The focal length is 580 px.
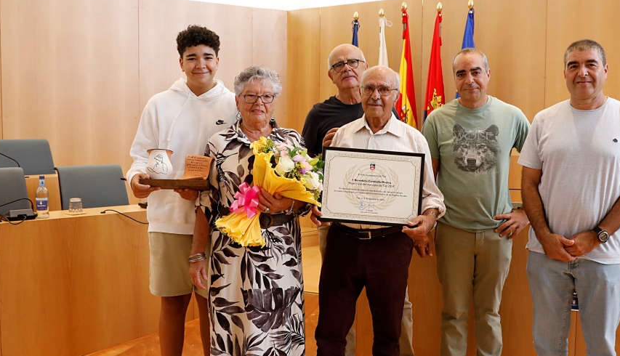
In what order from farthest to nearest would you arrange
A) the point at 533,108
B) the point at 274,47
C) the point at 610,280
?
the point at 274,47 → the point at 533,108 → the point at 610,280

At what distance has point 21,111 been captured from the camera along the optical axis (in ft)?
19.4

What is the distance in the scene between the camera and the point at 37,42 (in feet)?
19.4

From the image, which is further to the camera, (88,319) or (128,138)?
(128,138)

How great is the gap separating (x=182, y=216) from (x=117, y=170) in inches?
84.6

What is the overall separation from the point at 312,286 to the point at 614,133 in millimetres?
2787

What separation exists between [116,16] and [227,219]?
186 inches

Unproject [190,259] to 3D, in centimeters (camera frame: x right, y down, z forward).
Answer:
(-48, 33, 239)

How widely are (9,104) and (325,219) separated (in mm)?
4742

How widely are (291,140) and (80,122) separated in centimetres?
449

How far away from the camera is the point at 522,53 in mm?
5536

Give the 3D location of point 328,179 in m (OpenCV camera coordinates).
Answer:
(0.08, 0.01, 2.28)

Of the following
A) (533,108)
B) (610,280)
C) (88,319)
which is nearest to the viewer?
(610,280)

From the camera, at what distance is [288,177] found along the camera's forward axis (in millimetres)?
2108

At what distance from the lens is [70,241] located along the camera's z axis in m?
3.35

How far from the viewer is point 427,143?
8.00ft

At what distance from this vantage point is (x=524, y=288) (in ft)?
8.93

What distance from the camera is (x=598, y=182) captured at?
211cm

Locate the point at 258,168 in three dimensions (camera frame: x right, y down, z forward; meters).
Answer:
(-0.19, -0.04, 2.15)

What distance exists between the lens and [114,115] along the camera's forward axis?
6317mm

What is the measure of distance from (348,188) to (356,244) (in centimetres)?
24

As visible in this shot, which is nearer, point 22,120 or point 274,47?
point 22,120
